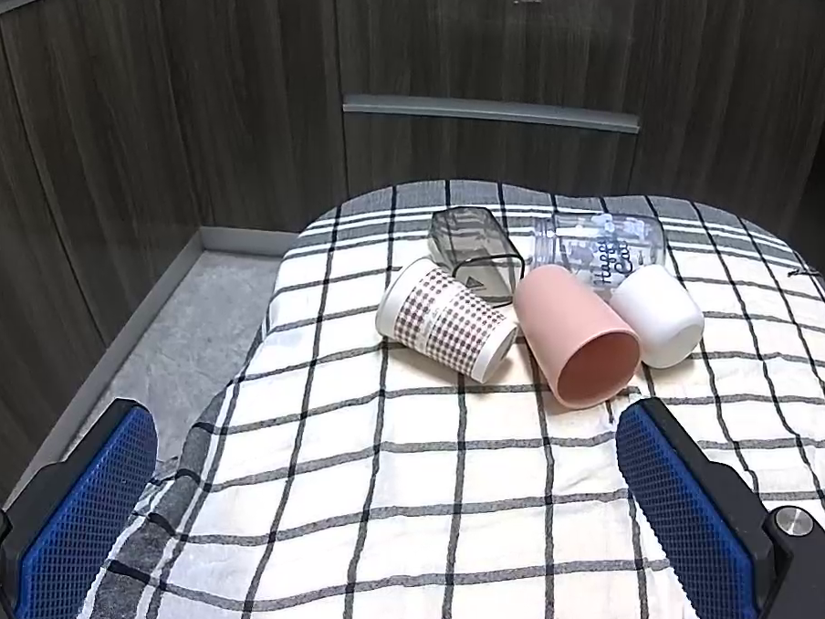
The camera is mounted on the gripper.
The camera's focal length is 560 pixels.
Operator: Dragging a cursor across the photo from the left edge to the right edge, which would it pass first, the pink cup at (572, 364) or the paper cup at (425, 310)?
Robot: the paper cup
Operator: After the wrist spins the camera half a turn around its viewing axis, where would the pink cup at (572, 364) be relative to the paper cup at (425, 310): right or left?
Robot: left
